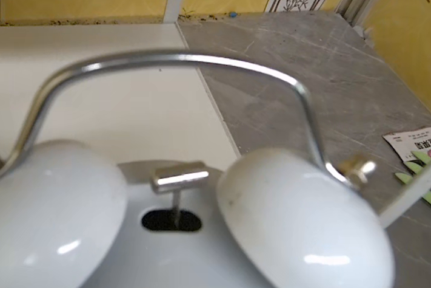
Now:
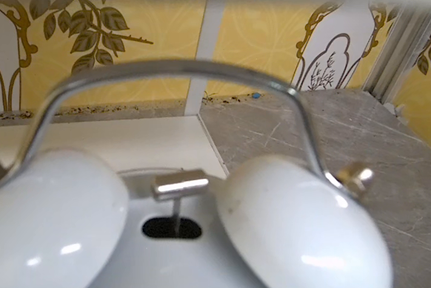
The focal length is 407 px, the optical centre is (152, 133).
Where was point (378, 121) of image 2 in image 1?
[346, 42]
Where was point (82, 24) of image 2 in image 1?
out of view
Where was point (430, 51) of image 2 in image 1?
out of view
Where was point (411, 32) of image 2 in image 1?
out of view
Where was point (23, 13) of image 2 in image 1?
out of view
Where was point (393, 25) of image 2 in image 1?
out of view
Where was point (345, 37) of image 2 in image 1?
out of view
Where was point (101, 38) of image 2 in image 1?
out of view
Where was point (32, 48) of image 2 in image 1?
out of view
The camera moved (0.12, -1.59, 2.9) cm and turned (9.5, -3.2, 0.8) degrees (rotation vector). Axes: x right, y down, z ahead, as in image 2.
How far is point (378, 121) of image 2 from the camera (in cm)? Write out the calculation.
Same point in image 1: (346, 42)
Lens distortion: small, but non-square pixels can throw off triangulation
Depth ≈ 62.4 cm
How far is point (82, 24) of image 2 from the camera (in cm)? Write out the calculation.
Same point in image 1: out of view, so can't triangulate
Depth ≈ 51.0 cm
